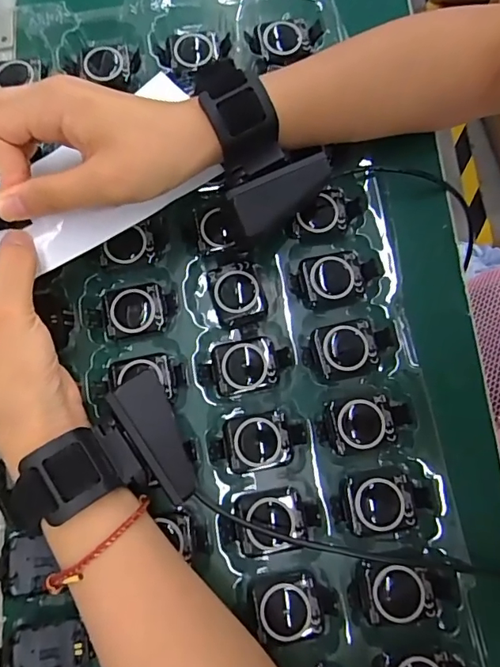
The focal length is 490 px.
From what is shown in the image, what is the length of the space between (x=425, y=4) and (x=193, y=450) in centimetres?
143.5

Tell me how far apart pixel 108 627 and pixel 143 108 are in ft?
0.80

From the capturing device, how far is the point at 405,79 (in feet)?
0.96

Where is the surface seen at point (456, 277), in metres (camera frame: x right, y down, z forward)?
(0.137, -0.037, 0.322)

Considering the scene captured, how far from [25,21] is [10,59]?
0.03 metres

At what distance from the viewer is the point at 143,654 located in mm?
213

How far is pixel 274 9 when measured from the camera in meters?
0.36

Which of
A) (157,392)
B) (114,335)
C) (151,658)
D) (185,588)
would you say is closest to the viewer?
(151,658)

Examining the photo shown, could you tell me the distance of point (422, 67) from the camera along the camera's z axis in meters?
0.29

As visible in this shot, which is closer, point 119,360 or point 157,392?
point 157,392

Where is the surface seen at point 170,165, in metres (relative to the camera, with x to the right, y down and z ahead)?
(-0.042, -0.088, 0.251)

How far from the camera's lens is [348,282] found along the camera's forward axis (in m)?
0.31

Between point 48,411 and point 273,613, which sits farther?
point 273,613

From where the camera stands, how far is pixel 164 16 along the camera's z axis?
0.34 m

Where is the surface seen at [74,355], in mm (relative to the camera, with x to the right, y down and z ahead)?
(-112, 14, 311)

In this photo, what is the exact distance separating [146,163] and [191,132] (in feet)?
0.10

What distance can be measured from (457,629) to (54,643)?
0.22 meters

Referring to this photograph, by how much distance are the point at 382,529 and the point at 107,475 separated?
15.6 cm

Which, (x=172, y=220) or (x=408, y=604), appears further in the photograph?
(x=172, y=220)

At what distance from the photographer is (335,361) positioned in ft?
0.98

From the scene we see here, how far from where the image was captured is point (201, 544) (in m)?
0.28

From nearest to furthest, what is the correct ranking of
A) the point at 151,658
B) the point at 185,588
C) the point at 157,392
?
the point at 151,658, the point at 185,588, the point at 157,392

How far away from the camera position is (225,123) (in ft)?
0.83
